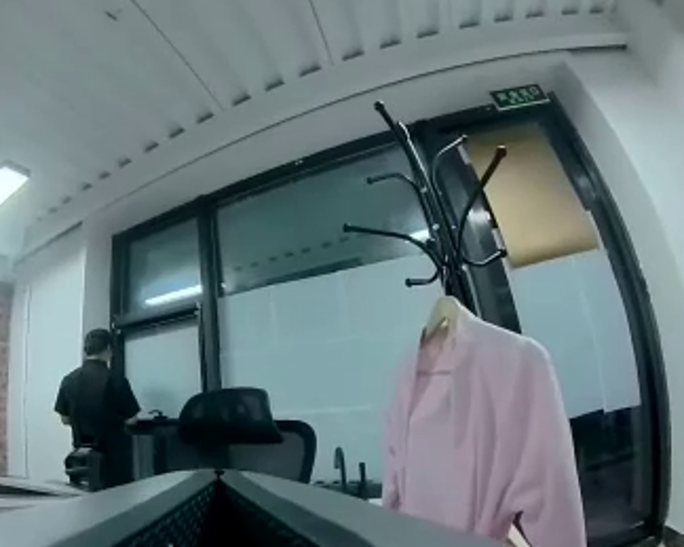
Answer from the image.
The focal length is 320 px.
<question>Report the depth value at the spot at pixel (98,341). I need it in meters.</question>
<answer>around 1.480 meters</answer>
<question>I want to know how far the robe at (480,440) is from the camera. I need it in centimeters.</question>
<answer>around 48.0 centimeters</answer>
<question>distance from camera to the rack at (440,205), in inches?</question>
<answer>around 28.7 inches</answer>
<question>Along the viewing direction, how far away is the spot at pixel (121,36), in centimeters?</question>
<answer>around 120.4 centimeters</answer>
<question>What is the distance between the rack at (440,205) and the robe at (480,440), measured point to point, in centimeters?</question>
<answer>around 46.9 centimeters</answer>
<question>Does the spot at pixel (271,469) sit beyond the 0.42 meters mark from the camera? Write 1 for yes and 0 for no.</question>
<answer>1</answer>
